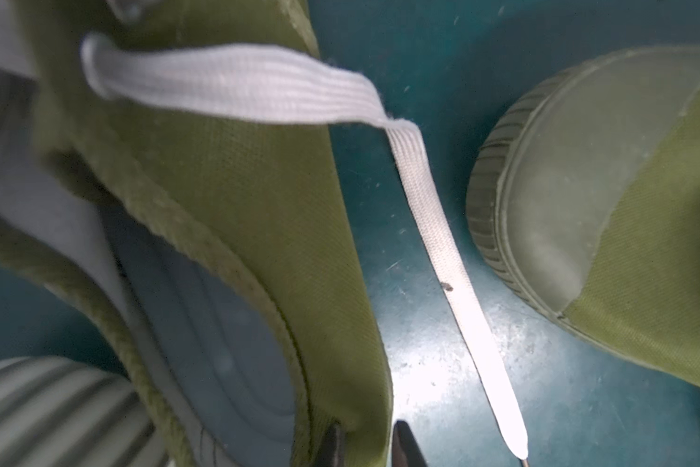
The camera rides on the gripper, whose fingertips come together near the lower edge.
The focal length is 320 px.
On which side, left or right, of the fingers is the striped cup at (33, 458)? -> left
